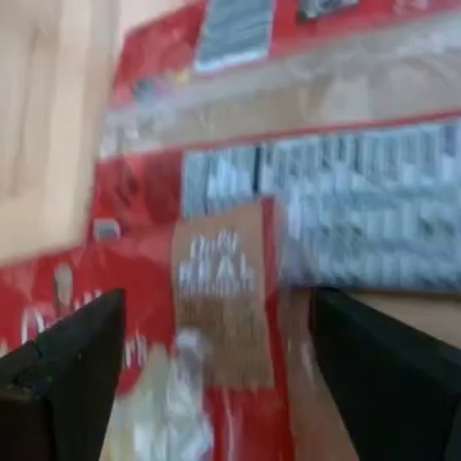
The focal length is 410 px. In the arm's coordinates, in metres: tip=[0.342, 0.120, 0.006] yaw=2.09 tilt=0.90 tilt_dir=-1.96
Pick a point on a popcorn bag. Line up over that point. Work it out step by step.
Popcorn bag: at (202, 397)
Going straight down, the gripper lands at: (217, 303)
Gap right in the image ≈ -0.007 m
Gap up in the image ≈ -0.024 m
Image right, in the arm's axes = (cos(yaw), sin(yaw)) = (cos(2.09), sin(2.09)) = (-0.496, 0.868)
Image up, in the arm's axes = (-sin(yaw), cos(yaw)) = (-0.868, -0.496)
Move = gap right × image right + gap up × image up = -0.007 × (-0.496, 0.868) + (-0.024) × (-0.868, -0.496) = (0.024, 0.006) m
New position = tip + move = (0.342, 0.120) + (0.024, 0.006) = (0.366, 0.126) m
Distance to move = √(0.024² + 0.006²) = 0.025 m
Lined up already (within 0.02 m)? 0.025 ≥ 0.02, so no
